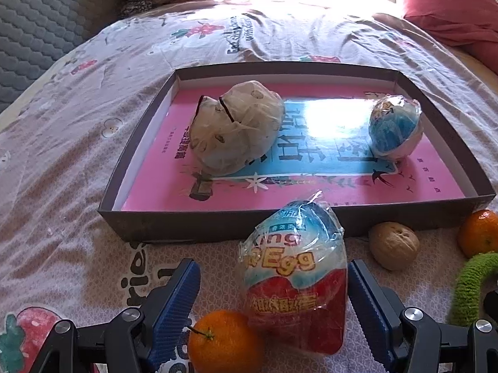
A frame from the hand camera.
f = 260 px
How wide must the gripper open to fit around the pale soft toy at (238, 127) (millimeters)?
Maybe 83mm.
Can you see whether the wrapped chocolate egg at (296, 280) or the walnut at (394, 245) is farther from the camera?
The walnut, it's more distant.
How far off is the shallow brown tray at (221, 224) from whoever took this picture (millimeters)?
That's 151mm.
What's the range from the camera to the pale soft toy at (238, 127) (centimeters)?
The camera is 19.4cm from the pale soft toy at (238, 127).
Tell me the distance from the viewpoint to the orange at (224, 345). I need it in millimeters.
100mm, roughly.
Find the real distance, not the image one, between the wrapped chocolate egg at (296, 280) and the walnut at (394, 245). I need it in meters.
Looks like 0.075m.
